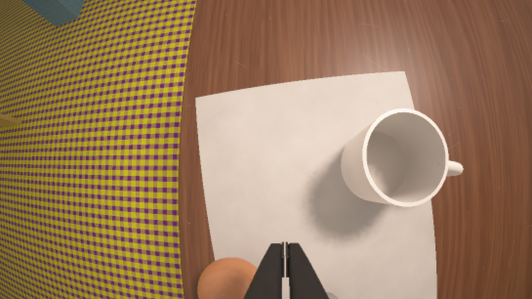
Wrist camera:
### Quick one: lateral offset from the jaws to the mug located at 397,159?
Right: 124 millimeters.

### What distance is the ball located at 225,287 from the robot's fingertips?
~93 millimeters.

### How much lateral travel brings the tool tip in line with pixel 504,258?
Right: 303 millimeters.

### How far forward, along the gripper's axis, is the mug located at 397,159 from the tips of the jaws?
~133 millimeters.

